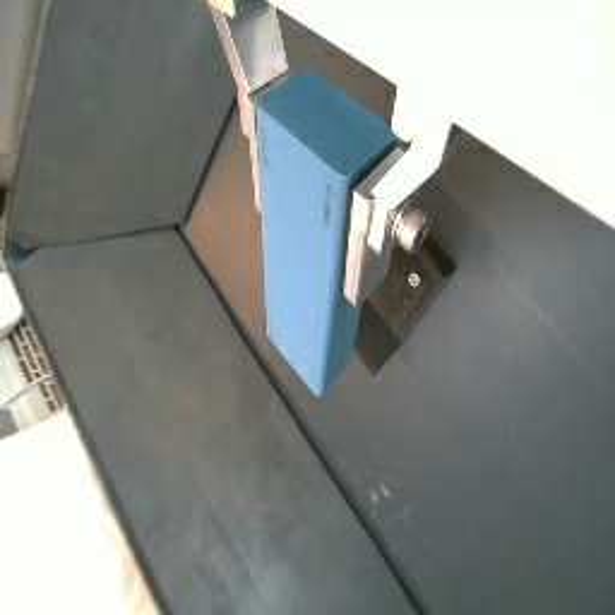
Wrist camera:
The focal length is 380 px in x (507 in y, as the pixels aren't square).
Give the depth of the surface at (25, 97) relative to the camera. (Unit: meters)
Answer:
Approx. 0.473 m.
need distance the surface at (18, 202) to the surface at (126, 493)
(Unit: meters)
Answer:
Approx. 0.320 m.
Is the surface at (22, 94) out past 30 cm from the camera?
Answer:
Yep.
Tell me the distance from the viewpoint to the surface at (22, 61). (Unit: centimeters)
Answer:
Approx. 44.9 cm.
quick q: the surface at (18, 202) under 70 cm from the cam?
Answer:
Yep.
